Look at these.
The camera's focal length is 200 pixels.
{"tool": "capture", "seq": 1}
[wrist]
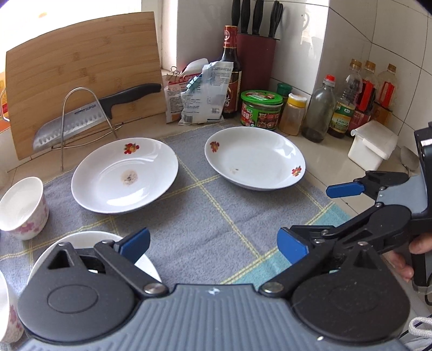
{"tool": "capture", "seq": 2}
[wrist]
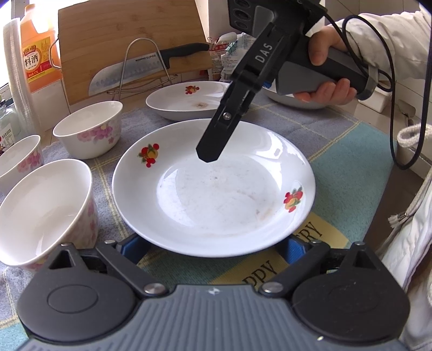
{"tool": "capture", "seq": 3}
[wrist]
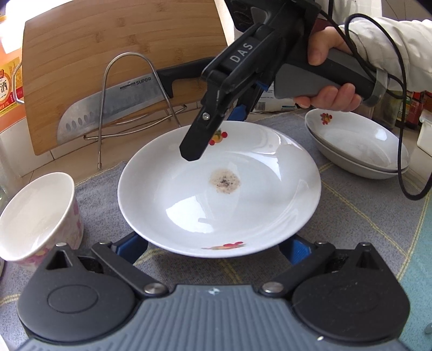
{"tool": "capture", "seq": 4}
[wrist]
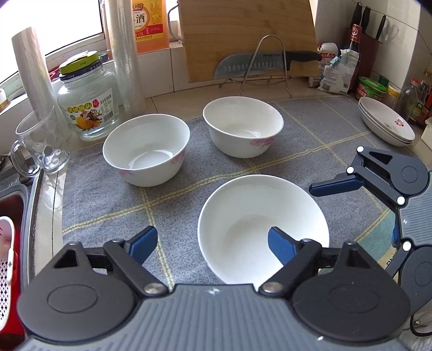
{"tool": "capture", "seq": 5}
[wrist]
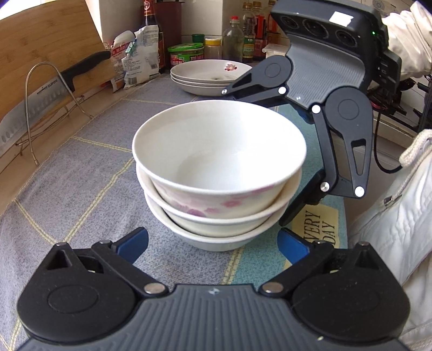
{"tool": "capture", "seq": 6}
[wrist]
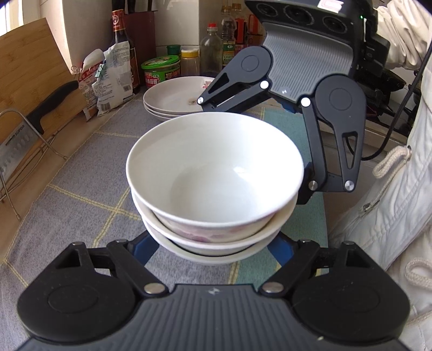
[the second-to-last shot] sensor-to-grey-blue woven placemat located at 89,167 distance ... 226 mm
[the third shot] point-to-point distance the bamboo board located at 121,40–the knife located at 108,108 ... 111 mm
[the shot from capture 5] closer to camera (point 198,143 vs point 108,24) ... point 198,143
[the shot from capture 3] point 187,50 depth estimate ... 275 mm
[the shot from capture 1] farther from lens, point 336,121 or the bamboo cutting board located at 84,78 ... point 336,121
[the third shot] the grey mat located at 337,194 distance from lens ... 197 mm
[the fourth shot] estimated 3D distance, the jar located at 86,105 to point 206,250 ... 282 mm
